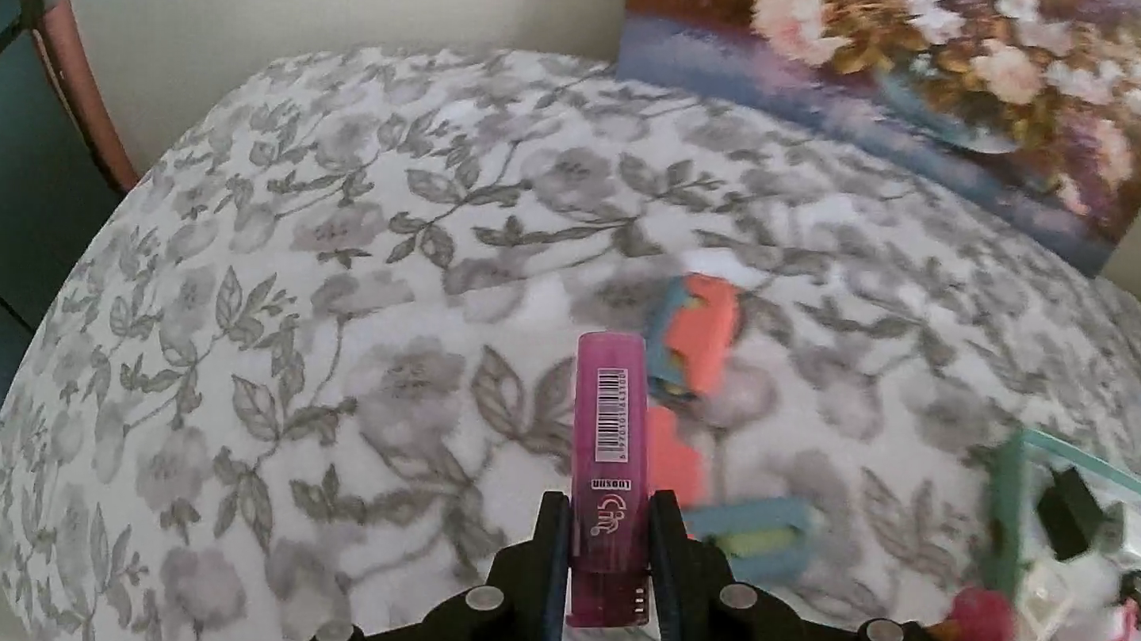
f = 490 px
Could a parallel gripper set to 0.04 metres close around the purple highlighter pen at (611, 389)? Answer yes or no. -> yes
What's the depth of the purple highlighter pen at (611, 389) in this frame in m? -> 0.133 metres, roughly.
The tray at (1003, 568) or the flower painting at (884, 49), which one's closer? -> Should be the tray.
